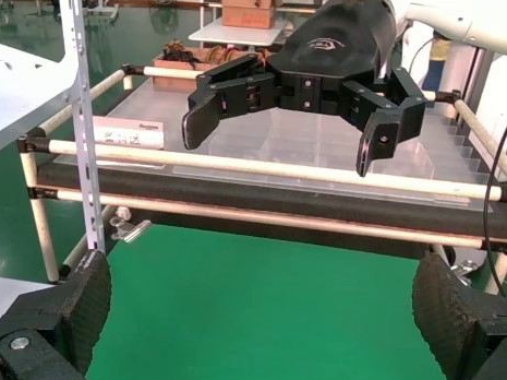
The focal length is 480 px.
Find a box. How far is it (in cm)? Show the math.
Pixel: (249, 3)
Edges: (222, 7), (274, 8)
Span in pixels = √((274 − 222)² + (8 − 7)²) = 52 px
Actual span ≈ 33.3 cm
Depth = focal length × actual span / span in pixels = 480 × 33.3 / 52 = 307.4 cm
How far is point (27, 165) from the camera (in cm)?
104.9
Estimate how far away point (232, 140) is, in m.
1.185
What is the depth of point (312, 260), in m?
0.792
